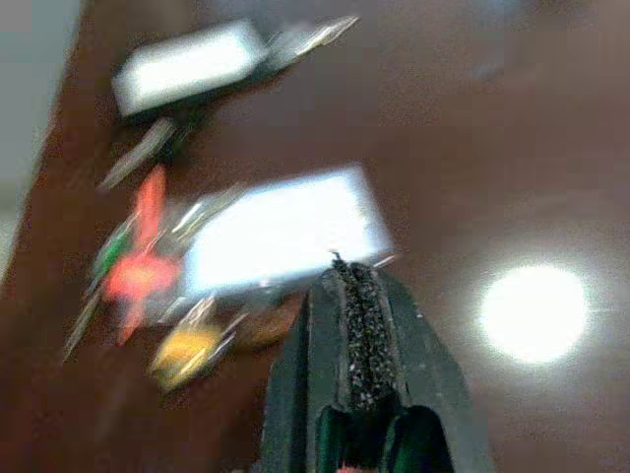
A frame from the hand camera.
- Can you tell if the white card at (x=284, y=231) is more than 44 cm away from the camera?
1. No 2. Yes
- 1. No
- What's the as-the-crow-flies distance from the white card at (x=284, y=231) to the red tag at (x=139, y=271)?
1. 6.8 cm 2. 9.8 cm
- 1. 6.8 cm
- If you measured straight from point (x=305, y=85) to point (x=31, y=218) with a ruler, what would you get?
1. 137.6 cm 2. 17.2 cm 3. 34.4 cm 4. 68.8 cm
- 2. 17.2 cm
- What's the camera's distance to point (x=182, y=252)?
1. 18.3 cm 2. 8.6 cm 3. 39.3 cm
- 1. 18.3 cm
